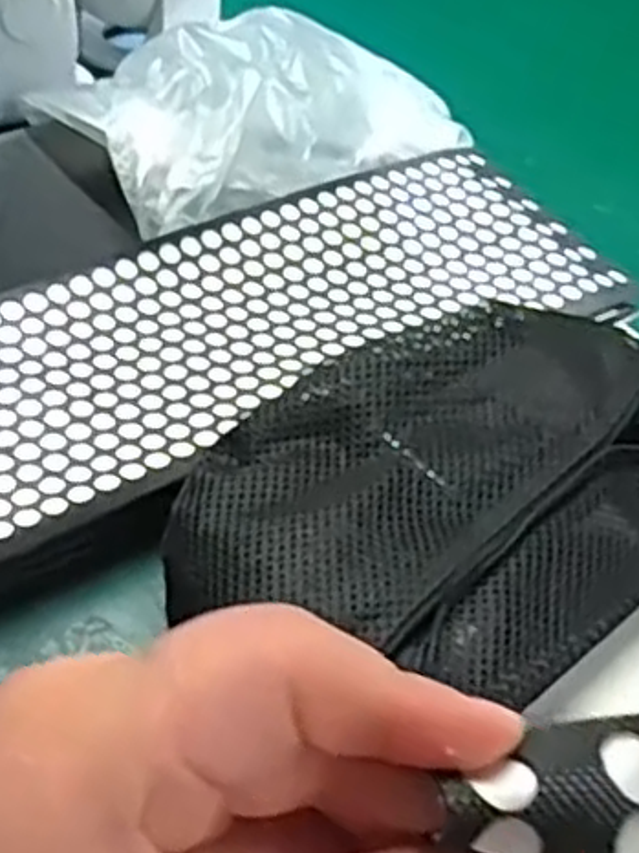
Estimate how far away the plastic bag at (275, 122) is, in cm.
57.9
